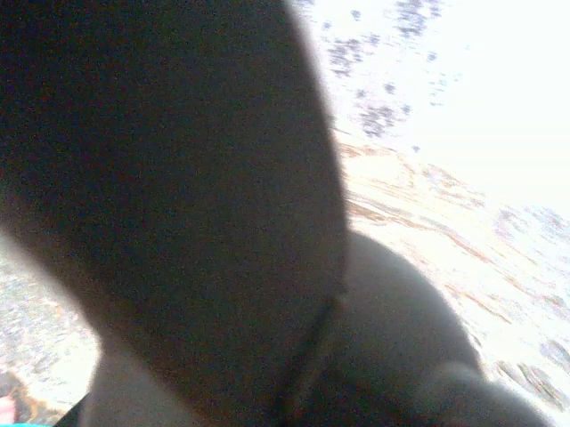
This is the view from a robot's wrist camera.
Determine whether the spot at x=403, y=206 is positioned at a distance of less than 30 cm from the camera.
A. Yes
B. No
B.
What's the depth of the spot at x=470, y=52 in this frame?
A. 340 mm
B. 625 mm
A.
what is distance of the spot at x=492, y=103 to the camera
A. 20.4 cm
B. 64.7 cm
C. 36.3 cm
C.
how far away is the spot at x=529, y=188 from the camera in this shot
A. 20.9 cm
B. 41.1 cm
B.
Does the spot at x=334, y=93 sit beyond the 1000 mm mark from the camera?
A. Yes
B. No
B.
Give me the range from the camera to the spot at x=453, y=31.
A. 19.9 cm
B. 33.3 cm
B.
